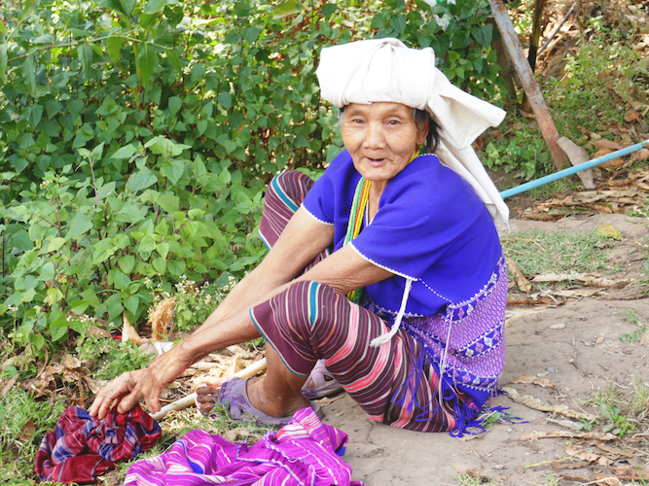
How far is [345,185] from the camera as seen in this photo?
7.50 feet

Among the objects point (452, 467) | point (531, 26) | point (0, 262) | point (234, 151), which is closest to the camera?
point (452, 467)

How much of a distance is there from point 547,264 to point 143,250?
206 centimetres

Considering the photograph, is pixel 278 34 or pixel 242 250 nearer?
pixel 242 250

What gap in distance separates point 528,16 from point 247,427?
4.98 meters

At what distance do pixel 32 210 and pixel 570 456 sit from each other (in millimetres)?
2394

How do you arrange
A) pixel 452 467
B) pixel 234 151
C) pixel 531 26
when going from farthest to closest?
pixel 531 26 → pixel 234 151 → pixel 452 467

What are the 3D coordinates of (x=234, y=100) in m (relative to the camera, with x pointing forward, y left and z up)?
(4.00, 0.56, 0.88)

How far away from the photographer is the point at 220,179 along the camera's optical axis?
3.48 meters

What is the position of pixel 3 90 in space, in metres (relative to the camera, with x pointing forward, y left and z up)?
(3.61, 1.77, 0.84)

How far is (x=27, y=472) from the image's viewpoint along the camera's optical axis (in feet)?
7.38

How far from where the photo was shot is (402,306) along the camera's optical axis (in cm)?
201

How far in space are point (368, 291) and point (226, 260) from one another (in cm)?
135

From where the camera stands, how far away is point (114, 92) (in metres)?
3.85

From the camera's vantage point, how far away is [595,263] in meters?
3.32

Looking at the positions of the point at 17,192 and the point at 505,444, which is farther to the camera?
the point at 17,192

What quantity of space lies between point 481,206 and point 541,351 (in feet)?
2.62

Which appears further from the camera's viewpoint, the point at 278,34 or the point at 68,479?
the point at 278,34

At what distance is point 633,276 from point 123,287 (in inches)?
94.5

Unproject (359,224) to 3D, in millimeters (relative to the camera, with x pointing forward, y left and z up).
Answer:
(2231, -120, 65)

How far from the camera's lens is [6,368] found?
2.66m

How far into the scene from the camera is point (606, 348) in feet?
8.13

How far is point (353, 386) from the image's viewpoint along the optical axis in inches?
79.7
